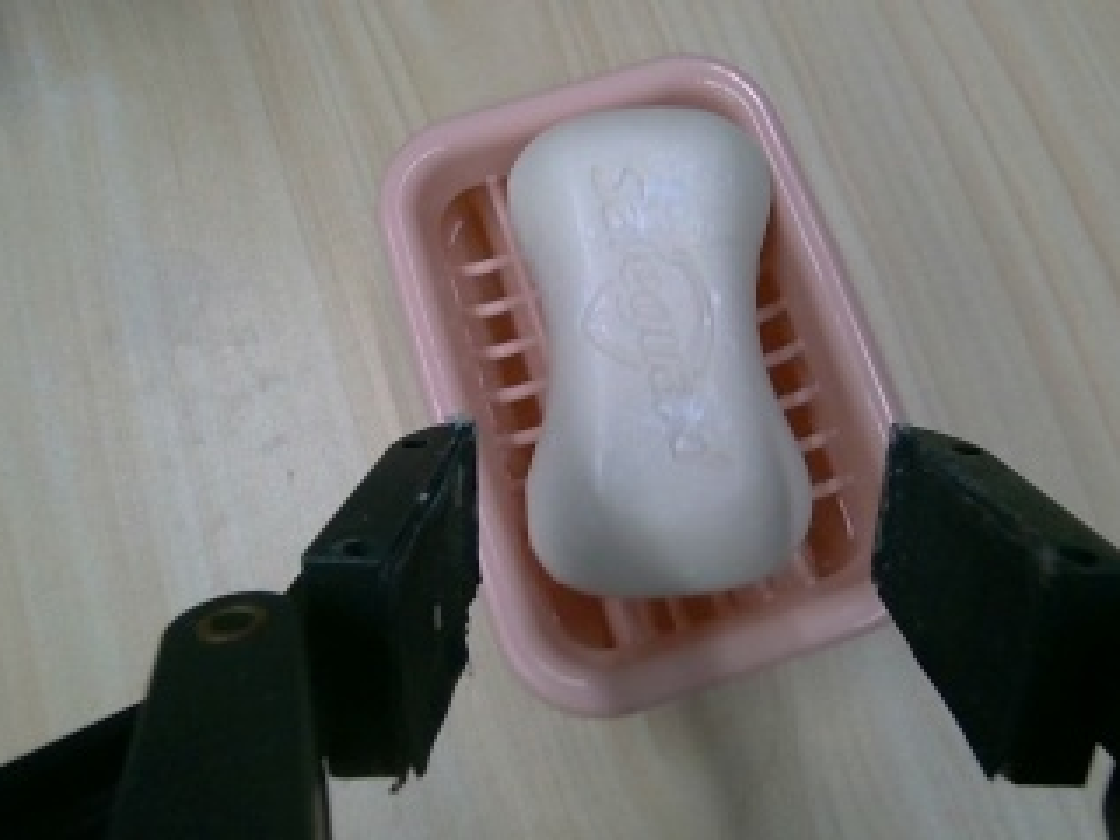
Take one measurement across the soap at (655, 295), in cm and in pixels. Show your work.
True size ≈ 8.8 cm
Edge pixels: (644, 110), (674, 596)
Size in pixels = √((674 − 644)² + (596 − 110)²) = 487 px
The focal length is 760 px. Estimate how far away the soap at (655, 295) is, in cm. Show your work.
Depth = focal length × true size ÷ size in pixels = 760 × 8.8 ÷ 487 = 13.7 cm
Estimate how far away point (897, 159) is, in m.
0.19
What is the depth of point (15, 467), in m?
0.18
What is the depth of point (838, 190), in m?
0.19
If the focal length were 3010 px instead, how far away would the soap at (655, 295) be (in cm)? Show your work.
Depth = focal length × true size ÷ size in pixels = 3010 × 8.8 ÷ 487 = 54.4 cm
